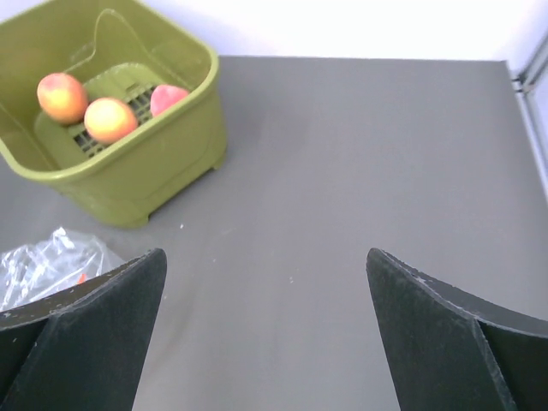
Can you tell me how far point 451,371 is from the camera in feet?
0.263

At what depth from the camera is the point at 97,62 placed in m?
0.641

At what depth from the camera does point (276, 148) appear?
21.83 inches

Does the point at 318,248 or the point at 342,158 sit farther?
the point at 342,158

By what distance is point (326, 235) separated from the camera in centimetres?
46.7

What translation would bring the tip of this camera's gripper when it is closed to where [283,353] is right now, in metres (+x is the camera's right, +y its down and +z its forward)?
(0.015, 0.152, 0.247)

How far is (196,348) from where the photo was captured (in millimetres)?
407

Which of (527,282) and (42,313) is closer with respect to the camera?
(42,313)

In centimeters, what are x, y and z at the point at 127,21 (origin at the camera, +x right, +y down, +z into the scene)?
(-26.0, -33.0, 58.7)

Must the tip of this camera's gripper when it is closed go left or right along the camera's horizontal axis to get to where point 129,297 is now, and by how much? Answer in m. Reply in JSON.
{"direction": "left", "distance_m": 0.044}

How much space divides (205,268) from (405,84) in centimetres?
47.6

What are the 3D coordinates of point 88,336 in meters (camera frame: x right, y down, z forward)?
(-0.047, 0.033, 0.085)

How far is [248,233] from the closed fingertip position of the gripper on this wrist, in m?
0.333

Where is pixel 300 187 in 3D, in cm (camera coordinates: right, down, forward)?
(4.0, -3.2, 51.2)

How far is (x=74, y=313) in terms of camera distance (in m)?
0.079

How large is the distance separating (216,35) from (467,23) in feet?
1.520

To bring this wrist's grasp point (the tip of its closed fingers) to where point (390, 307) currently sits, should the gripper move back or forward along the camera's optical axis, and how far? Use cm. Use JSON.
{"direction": "back", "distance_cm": 2.9}

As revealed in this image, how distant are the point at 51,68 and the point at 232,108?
33.1 centimetres

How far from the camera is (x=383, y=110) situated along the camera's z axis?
577mm

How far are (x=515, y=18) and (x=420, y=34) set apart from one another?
5.68 inches

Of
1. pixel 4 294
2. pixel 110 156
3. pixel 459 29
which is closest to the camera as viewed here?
pixel 110 156

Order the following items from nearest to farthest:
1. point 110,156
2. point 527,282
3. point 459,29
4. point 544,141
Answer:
point 110,156 → point 527,282 → point 544,141 → point 459,29

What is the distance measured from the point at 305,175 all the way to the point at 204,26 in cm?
38.6

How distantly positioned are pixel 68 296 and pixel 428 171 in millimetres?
514

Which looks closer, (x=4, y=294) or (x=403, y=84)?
(x=4, y=294)

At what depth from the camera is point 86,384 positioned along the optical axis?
3.31 inches

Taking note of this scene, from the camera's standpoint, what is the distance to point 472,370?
72mm
